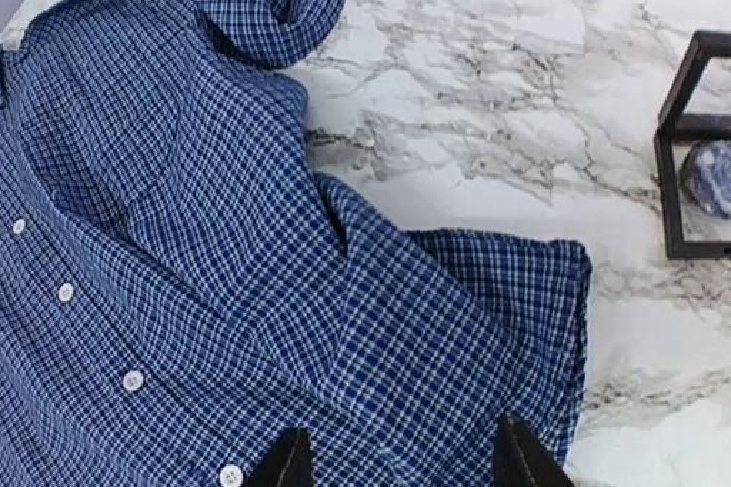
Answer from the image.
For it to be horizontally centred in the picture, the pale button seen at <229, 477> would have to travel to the right.
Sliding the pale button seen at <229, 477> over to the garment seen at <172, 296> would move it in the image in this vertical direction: up.
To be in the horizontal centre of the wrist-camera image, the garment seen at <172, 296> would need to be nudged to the right.
